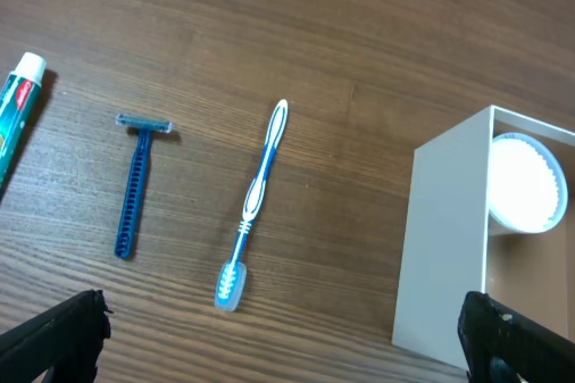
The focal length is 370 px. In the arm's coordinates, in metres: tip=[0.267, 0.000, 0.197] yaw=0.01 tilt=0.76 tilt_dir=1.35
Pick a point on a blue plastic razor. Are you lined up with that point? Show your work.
Blue plastic razor: at (146, 125)
Going straight down, the gripper lands at: (228, 293)
Error right in the image: about -0.072 m
Error up in the image: about 0.129 m
Image right, in the arm's axes = (cos(yaw), sin(yaw)) = (cos(0.01), sin(0.01)) = (1.000, 0.010)
Image up, in the arm's axes = (-sin(yaw), cos(yaw)) = (-0.010, 1.000)
Move = error right * image right + error up * image up = -0.072 * (1.000, 0.010) + 0.129 * (-0.010, 1.000) = (-0.073, 0.128) m
New position = tip + move = (0.267, 0.000) + (-0.073, 0.128) = (0.194, 0.128) m
Distance to move = sqrt((-0.073)^2 + 0.128^2) = 0.147 m
Lined up (within 0.02 m)? 0.147 >= 0.02, so no
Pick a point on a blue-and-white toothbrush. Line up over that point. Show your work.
Blue-and-white toothbrush: at (232, 279)
Going straight down, the gripper lands at: (228, 293)
Error right in the image: about 0.003 m
Error up in the image: about 0.010 m
Image right, in the arm's axes = (cos(yaw), sin(yaw)) = (cos(0.01), sin(0.01)) = (1.000, 0.010)
Image up, in the arm's axes = (-sin(yaw), cos(yaw)) = (-0.010, 1.000)
Move = error right * image right + error up * image up = 0.003 * (1.000, 0.010) + 0.010 * (-0.010, 1.000) = (0.003, 0.010) m
New position = tip + move = (0.267, 0.000) + (0.003, 0.010) = (0.270, 0.010) m
Distance to move = sqrt(0.003^2 + 0.010^2) = 0.010 m
Lined up before the move (within 0.02 m)? 0.010 < 0.02, so yes
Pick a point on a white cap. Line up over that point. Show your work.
White cap: at (32, 64)
Going straight down, the gripper lands at: (228, 293)
Error right in the image: about -0.160 m
Error up in the image: about 0.170 m
Image right, in the arm's axes = (cos(yaw), sin(yaw)) = (cos(0.01), sin(0.01)) = (1.000, 0.010)
Image up, in the arm's axes = (-sin(yaw), cos(yaw)) = (-0.010, 1.000)
Move = error right * image right + error up * image up = -0.160 * (1.000, 0.010) + 0.170 * (-0.010, 1.000) = (-0.162, 0.168) m
New position = tip + move = (0.267, 0.000) + (-0.162, 0.168) = (0.105, 0.168) m
Distance to move = sqrt((-0.162)^2 + 0.168^2) = 0.233 m
Lined up before the move (within 0.02 m)? 0.233 >= 0.02, so no
